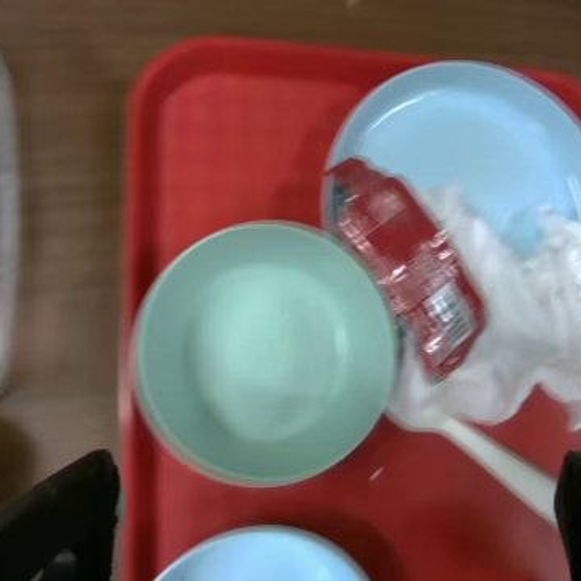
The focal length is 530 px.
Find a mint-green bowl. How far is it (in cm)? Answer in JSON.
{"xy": [265, 331], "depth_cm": 28.4}
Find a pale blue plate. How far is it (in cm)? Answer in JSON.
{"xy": [462, 128], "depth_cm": 32.6}
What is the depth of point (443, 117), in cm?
32.3
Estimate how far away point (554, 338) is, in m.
0.283
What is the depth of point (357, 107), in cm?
31.5
